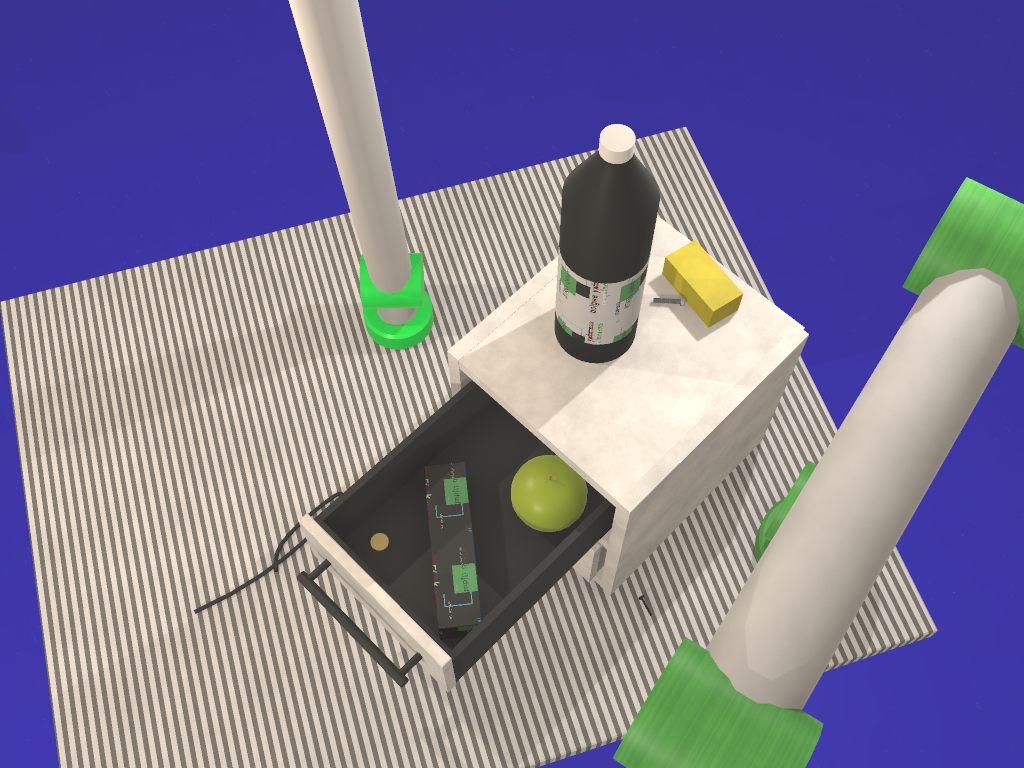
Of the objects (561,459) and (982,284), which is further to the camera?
(561,459)

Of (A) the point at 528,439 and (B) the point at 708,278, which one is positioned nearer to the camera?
(B) the point at 708,278

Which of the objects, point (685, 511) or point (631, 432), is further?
point (685, 511)

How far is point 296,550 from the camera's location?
1.402 meters

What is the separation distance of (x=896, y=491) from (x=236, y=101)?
214.1 centimetres

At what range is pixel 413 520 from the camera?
126.7cm

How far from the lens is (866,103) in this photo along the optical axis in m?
2.630

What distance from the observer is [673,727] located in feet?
2.564

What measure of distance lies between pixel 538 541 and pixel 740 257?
1.872ft

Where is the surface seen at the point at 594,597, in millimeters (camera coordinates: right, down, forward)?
(99, 255, 1376)

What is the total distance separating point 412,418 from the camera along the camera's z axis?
4.883 ft

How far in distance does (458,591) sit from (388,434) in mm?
342

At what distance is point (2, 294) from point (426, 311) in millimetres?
1291

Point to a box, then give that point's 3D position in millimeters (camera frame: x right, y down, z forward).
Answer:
(452, 550), at (-62, 175, 1209)

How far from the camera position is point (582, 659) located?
52.81 inches

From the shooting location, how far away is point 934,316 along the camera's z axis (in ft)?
2.927

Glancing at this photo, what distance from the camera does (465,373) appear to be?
123.2cm

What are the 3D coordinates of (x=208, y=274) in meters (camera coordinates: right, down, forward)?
(-0.420, -0.151, 1.593)
